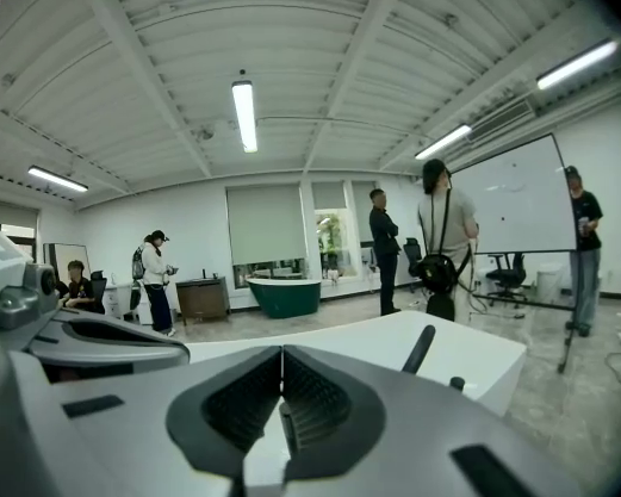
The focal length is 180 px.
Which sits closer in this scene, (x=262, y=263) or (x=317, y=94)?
(x=317, y=94)

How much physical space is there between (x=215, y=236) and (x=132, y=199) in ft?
6.675

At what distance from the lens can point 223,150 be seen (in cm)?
254.1

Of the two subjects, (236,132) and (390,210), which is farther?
(390,210)

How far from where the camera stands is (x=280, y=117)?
6.144 feet

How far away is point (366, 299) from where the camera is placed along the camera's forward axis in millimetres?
3363

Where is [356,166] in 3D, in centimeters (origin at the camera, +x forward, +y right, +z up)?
(361.9, 100.1, 172.1)

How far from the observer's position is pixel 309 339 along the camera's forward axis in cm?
86.6

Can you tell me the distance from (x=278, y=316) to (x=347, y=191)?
287.0 cm

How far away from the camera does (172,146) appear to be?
6.604 feet

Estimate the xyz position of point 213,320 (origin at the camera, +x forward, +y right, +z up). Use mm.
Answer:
(2678, -1636, -1238)

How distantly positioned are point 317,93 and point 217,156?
6.310 feet

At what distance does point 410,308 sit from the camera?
2617 millimetres

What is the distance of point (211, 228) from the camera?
3076 mm

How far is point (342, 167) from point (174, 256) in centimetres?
378.7

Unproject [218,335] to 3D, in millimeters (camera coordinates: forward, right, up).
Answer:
(2096, -1227, -1195)

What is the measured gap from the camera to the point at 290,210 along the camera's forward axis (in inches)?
141.60

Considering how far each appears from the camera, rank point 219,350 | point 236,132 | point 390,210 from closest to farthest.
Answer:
point 219,350 → point 236,132 → point 390,210

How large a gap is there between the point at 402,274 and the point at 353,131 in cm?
309.9

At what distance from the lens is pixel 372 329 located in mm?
944

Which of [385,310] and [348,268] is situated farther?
[348,268]

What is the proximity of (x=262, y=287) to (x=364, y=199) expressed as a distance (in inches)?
113.33

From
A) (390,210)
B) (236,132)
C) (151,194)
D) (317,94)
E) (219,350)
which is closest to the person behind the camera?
(219,350)
